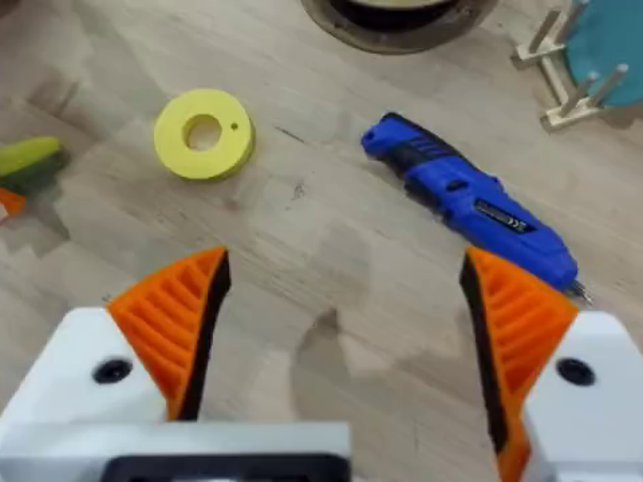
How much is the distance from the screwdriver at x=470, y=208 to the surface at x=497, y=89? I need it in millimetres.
Around 140 mm, point to point.
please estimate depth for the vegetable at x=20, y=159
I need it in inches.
Roughly 17.2 in from the viewpoint.
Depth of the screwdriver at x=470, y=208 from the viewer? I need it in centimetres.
Estimated at 38.6 cm.
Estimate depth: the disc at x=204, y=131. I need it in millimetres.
It's 458 mm away.
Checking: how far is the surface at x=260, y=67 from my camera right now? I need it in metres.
About 0.472 m.
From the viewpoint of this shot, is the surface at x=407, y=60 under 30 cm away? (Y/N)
N
